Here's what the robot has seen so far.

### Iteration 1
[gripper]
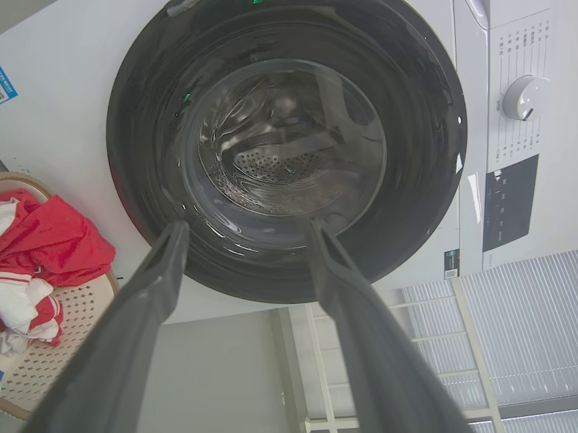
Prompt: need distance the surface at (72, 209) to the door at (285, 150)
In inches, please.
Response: 13.8

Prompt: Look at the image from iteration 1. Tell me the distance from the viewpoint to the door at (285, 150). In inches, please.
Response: 18.7

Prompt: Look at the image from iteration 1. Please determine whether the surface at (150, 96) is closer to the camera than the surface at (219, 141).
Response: Yep


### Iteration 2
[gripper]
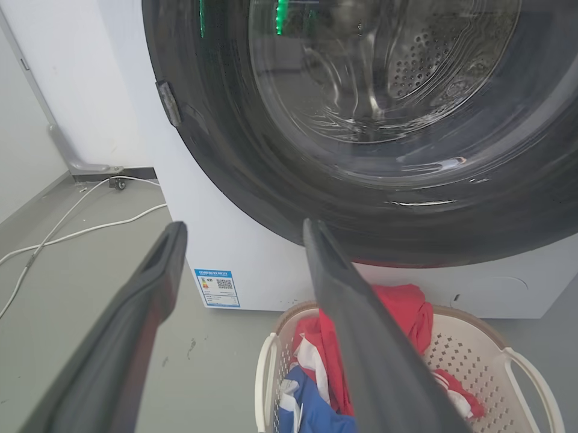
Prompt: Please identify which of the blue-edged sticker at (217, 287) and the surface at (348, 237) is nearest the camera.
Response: surface at (348, 237)

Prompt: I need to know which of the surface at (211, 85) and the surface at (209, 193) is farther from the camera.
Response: surface at (209, 193)

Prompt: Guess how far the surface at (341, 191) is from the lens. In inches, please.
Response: 14.4


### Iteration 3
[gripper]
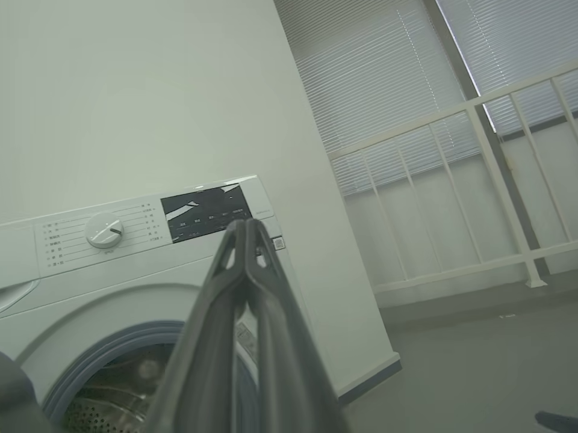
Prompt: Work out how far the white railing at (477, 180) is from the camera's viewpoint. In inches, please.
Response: 68.7

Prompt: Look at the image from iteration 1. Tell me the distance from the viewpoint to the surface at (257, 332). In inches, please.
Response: 60.9

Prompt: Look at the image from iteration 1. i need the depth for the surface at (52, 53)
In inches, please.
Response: 14.1


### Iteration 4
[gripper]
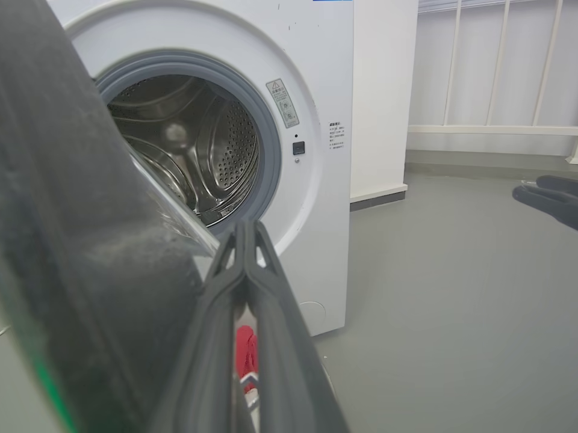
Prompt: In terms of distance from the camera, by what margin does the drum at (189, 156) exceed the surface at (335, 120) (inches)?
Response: 12.4

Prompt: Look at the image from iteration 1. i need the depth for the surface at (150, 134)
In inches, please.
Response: 15.4

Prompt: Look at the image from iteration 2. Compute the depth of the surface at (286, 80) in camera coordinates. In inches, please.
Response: 13.2

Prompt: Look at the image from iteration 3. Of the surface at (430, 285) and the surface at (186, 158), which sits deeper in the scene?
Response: surface at (430, 285)

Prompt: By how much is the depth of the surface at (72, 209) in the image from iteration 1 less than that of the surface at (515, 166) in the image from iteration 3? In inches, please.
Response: 49.8

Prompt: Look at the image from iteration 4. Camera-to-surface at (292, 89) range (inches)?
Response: 18.9

